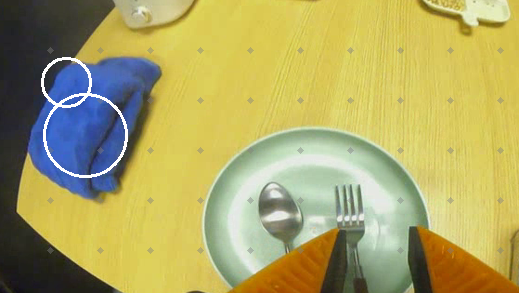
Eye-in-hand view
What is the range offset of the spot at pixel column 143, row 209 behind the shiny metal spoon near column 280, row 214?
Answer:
I'd say 5.4 cm.
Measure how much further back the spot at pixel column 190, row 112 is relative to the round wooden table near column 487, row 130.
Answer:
Something like 9.1 cm.
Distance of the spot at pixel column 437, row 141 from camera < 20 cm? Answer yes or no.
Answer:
no
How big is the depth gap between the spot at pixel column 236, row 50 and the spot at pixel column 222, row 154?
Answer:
5.8 cm, approximately.
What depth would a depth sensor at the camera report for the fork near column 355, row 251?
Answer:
Close to 24.2 cm.
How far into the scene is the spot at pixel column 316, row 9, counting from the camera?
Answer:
About 38.6 cm from the camera.
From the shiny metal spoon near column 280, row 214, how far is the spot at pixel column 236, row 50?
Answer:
Roughly 24.5 cm.
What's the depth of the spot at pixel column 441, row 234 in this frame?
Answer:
About 23.5 cm from the camera.
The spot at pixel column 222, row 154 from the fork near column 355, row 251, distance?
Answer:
Estimated: 17.1 cm.
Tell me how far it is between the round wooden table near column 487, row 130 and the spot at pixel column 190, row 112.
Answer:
Close to 34.6 cm.
